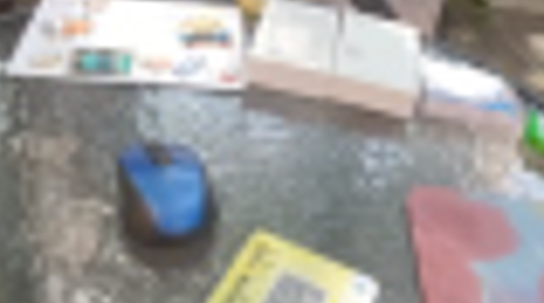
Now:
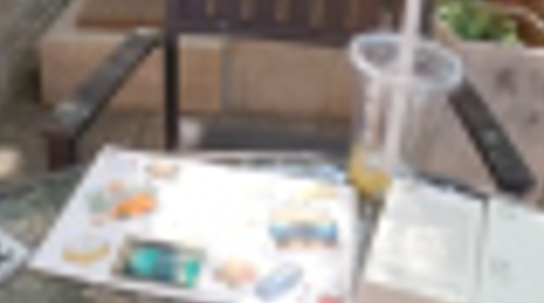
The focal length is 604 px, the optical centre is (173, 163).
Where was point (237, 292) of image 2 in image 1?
[159, 75]
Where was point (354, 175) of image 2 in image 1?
out of view
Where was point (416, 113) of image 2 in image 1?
out of view
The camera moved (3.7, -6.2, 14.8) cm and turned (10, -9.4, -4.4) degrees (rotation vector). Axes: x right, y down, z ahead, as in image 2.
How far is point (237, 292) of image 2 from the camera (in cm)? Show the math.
Same point in image 1: (159, 75)
Lens distortion: small
Without the rotation = (159, 75) rotated by (-10, 9.4, 4.4) degrees = (261, 184)
Shift in y = 184 − 292 = -108 px
Pixels from centre = 184 − 163 = 21 px
Depth = (focal length × move down − pixels from centre × move ahead) / shift = (604 × (-6.2) − 21 × 14.8) / (-108) = (-3744.8 − 310.8) / (-108) = -4055.6 / (-108) = 37.6 cm
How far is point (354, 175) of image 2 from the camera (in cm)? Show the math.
Same point in image 1: out of view, so can't triangulate
Depth by eye ≈ 46.8 cm
